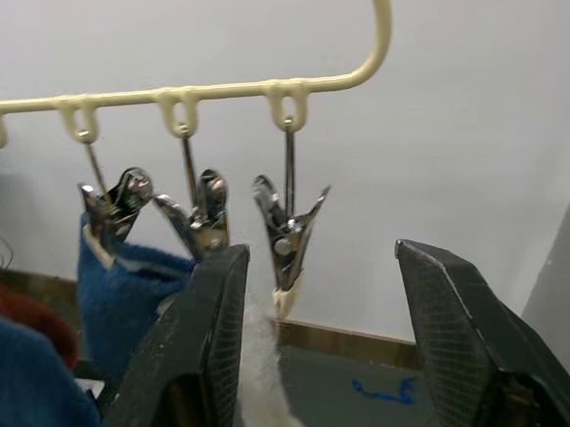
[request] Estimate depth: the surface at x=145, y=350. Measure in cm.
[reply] 6.5
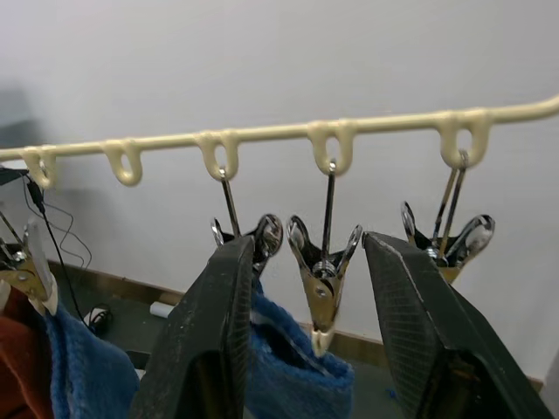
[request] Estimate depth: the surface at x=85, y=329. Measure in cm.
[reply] 19.9
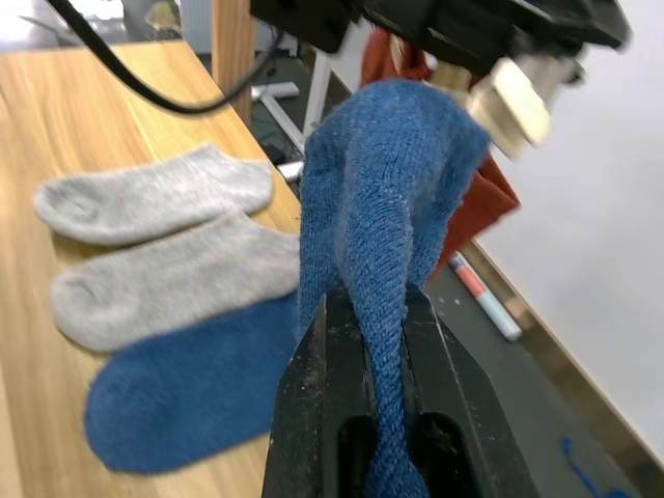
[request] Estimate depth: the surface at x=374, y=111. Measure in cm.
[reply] 9.4
